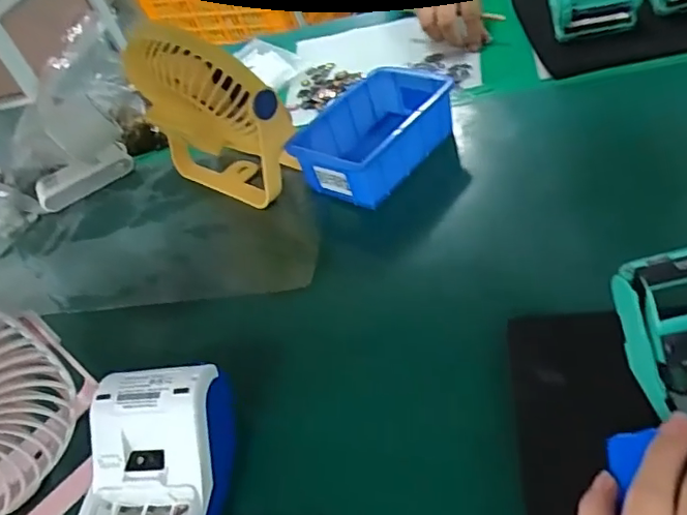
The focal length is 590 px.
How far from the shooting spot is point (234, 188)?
60.0 centimetres

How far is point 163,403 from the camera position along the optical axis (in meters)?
0.350

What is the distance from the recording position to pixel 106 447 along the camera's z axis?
0.361 metres

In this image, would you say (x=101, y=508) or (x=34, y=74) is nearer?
(x=101, y=508)

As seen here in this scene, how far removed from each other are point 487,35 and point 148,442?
58.2 centimetres

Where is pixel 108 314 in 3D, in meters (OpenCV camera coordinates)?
(-0.180, 0.044, 0.446)

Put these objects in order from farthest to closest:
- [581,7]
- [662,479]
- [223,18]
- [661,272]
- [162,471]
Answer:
1. [223,18]
2. [581,7]
3. [162,471]
4. [661,272]
5. [662,479]

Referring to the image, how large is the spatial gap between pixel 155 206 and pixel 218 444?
333 mm

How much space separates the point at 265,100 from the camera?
20.13 inches

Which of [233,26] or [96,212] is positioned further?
[233,26]

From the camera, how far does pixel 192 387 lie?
0.349m

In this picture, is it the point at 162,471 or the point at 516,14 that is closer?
the point at 162,471

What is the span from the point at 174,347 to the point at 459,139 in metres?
0.371

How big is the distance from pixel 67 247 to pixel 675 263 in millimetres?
544

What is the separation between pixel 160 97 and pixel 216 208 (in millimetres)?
119

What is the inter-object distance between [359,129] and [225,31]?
1.833m

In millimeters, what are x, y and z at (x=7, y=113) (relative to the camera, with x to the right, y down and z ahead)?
(-474, -204, 826)

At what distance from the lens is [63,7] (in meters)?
0.770

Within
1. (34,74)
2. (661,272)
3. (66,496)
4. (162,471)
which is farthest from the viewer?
(34,74)

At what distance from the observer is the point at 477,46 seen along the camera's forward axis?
0.690m

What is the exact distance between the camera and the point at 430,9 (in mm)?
667

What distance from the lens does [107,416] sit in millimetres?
361

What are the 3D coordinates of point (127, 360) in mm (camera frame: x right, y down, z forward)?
(-168, 80, 457)
